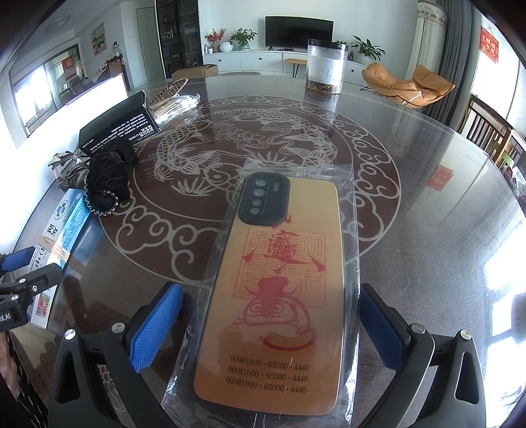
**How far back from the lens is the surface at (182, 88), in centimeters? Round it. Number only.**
41

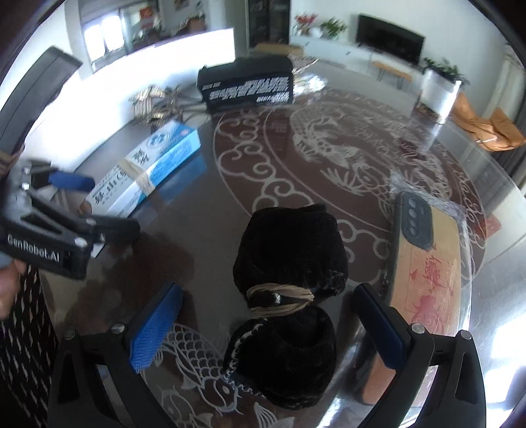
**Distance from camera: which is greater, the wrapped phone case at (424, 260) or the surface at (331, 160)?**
surface at (331, 160)

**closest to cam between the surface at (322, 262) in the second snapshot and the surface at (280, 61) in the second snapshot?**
surface at (322, 262) in the second snapshot

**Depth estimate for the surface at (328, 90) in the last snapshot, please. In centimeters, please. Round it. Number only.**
28

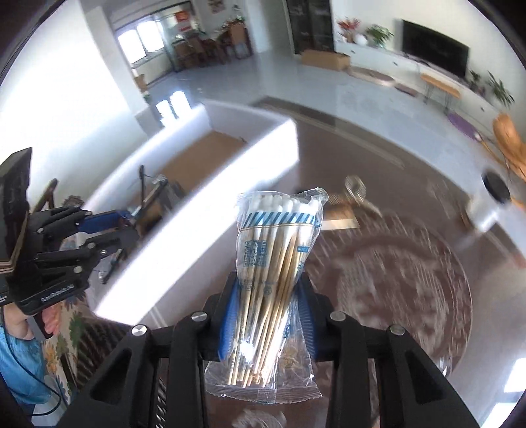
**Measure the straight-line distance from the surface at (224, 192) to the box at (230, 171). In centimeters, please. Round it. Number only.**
4

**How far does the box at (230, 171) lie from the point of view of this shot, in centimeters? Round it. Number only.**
31

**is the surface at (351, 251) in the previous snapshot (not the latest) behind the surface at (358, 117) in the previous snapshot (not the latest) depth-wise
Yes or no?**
No.

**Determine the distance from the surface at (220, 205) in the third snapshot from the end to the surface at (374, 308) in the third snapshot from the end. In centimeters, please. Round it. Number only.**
13

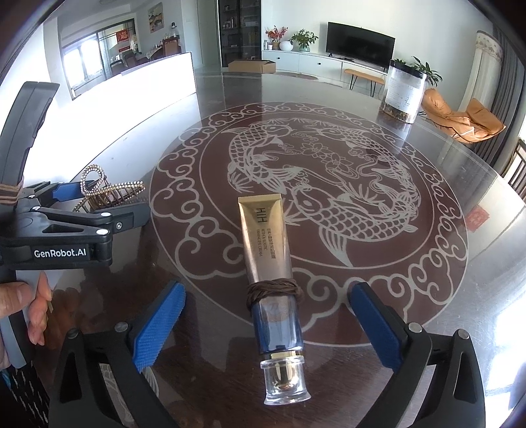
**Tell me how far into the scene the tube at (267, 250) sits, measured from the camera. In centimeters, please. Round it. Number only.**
11

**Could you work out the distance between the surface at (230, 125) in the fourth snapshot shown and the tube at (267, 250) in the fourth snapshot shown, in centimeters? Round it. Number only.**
21

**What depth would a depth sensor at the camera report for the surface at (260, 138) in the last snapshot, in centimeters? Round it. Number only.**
22

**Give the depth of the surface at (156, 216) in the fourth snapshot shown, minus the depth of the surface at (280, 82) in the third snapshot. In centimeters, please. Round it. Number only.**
-187

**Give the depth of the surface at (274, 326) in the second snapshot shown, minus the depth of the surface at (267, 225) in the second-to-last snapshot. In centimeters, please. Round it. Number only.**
-4

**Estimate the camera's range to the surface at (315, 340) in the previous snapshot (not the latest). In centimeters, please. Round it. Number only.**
7

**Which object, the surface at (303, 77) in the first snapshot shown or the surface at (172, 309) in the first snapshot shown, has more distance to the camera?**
surface at (303, 77) in the first snapshot shown

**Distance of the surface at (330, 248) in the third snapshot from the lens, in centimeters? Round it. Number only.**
32

